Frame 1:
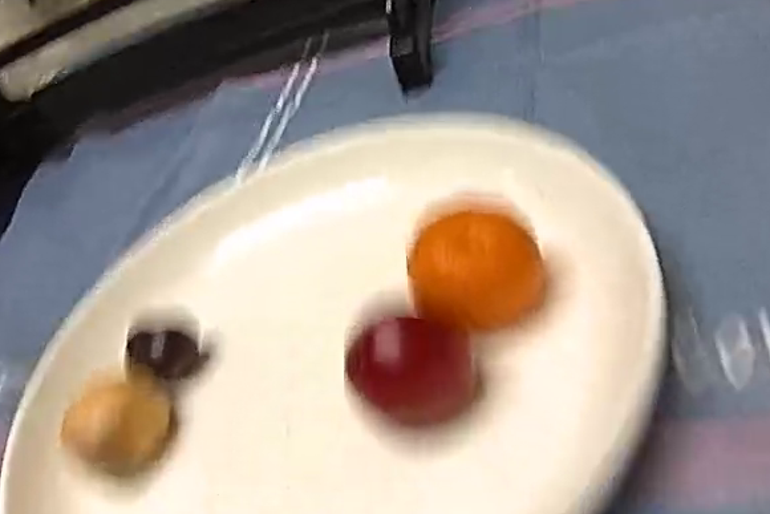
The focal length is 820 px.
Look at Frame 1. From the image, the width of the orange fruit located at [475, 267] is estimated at 4.6 cm.
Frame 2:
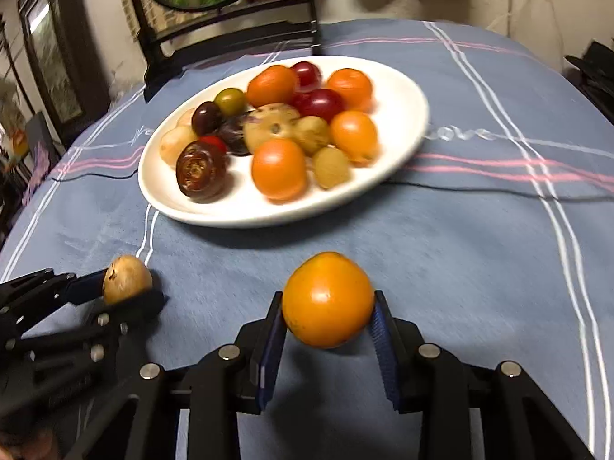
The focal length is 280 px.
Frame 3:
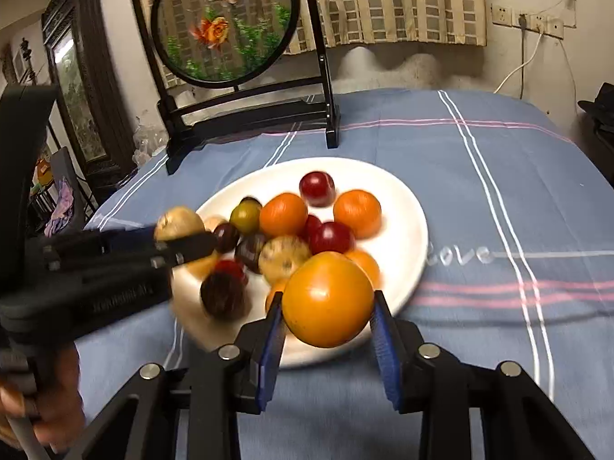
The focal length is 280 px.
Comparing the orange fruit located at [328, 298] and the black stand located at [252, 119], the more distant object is the black stand.
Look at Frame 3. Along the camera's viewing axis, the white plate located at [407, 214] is 25.4 cm out.
